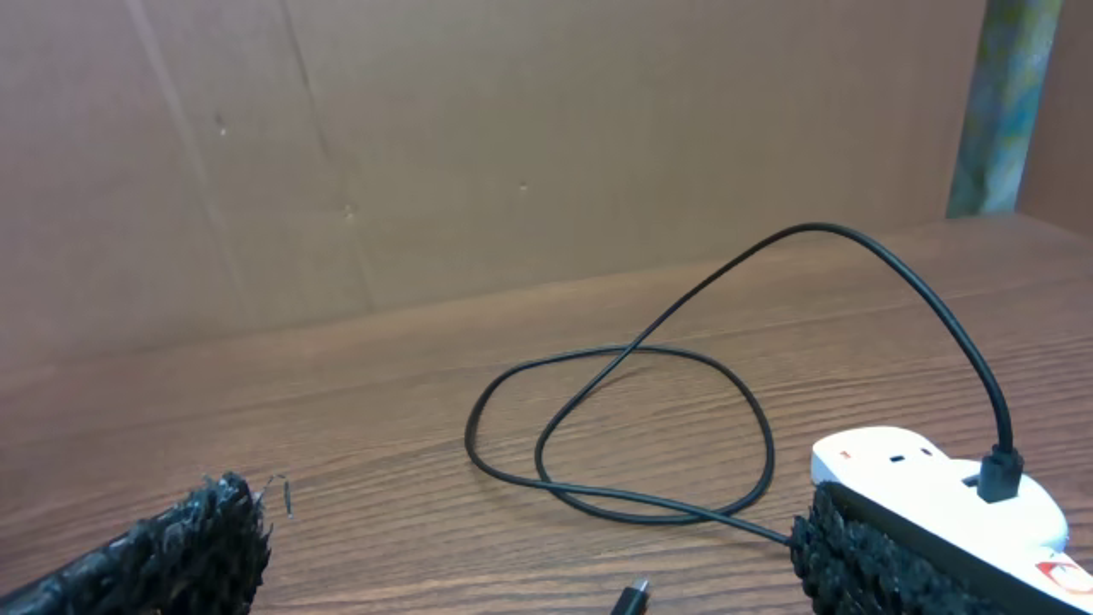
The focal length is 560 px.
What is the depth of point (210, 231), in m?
0.592
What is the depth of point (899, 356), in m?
0.406
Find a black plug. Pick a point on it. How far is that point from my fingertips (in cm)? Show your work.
Where the fingertips would meet: pixel (540, 508), depth ≈ 9.5 cm
Black plug: pixel (1003, 463), depth ≈ 14.8 cm
Ahead = object depth - fingertip depth = 14.8 - 9.5 = 5.3 cm
Right of the fingertips ≈ 12.5 cm
Down from the fingertips ≈ 0.8 cm
Distance = sqrt(ahead^2 + right^2 + down^2) = sqrt(5.3^2 + 12.5^2 + 0.8^2) = 13.6 cm
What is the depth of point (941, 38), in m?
0.544
